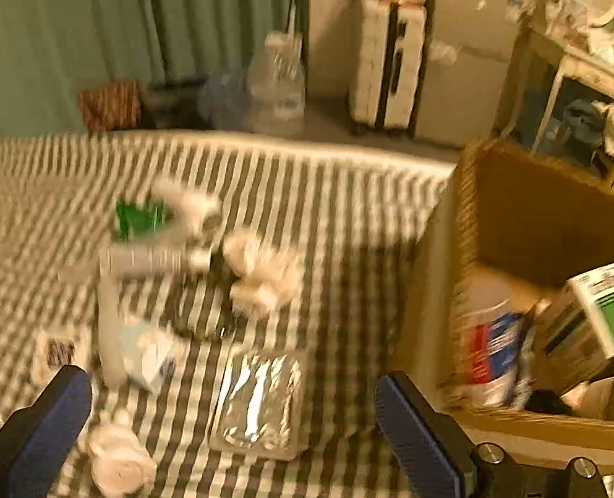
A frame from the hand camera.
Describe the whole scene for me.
Assorted small items, including a shiny clear pack, white tube-like things and crumpled pale pieces, lie scattered on a black-and-white checkered cloth. An open cardboard box holding a few packages stands on the right. Behind the cloth are a green curtain, a large clear plastic bottle and a pale suitcase-like object.
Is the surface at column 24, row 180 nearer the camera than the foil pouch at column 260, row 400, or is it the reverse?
The foil pouch at column 260, row 400 is closest.
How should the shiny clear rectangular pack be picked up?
Grip it gently by its side edges.
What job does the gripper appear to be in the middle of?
It seems to be sorting or packing small items between the checkered cloth and an open box.
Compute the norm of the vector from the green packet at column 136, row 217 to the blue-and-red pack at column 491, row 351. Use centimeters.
About 35.7 cm.
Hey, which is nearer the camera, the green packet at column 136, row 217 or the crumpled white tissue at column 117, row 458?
The crumpled white tissue, I think.
